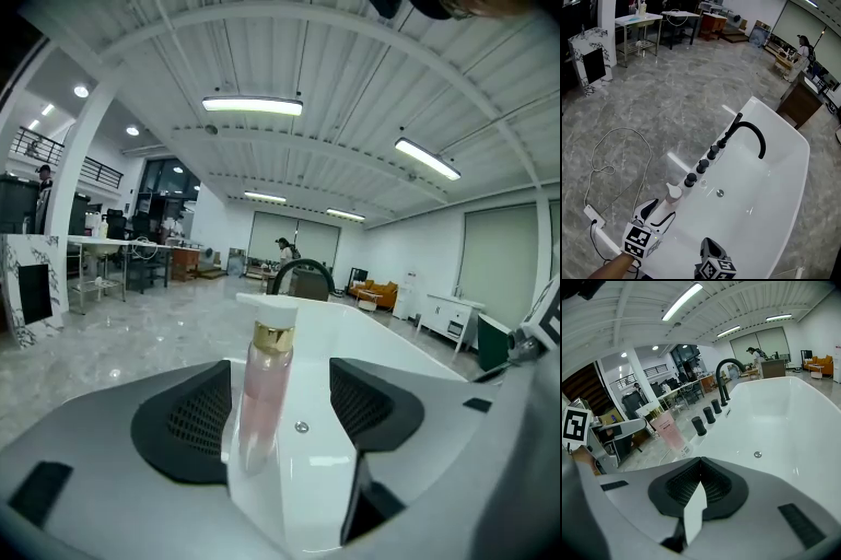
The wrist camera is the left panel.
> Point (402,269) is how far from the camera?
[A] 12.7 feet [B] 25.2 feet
[A]
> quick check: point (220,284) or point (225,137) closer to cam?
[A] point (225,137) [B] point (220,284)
[A]
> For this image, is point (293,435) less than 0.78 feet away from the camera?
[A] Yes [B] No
[B]
